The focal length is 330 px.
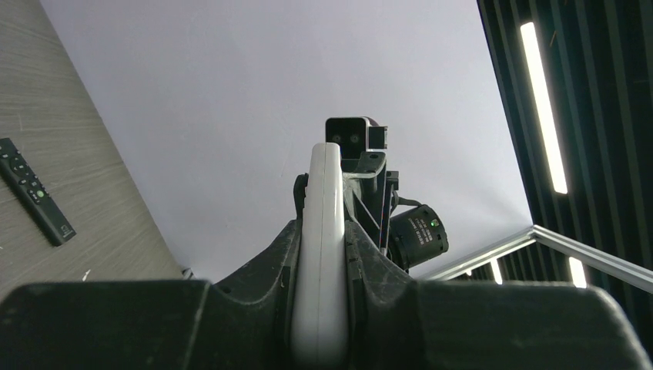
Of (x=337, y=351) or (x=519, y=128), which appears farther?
(x=519, y=128)

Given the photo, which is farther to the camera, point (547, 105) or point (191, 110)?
point (547, 105)

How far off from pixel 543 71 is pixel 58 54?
251.7cm

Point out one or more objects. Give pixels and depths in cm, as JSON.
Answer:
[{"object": "black remote", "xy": [34, 192], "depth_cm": 43.3}]

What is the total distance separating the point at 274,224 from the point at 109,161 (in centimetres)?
38.7

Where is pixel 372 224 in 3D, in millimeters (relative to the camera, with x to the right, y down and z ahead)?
(35, 30, 255)

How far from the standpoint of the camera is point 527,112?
7.957 feet

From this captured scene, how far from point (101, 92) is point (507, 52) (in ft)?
8.545

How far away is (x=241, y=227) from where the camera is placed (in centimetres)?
83.5

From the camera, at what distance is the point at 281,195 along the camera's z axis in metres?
0.838

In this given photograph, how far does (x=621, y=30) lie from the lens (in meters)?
1.655

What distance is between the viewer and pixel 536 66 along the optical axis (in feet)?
7.217

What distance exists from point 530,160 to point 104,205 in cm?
280.9

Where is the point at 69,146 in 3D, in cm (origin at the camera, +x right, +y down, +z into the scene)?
(-44.3, -6.9, 56.7)

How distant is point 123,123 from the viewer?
2.439 ft

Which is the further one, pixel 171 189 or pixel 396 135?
pixel 396 135

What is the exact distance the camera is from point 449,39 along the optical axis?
83.5cm

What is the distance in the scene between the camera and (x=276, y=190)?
83.5 centimetres
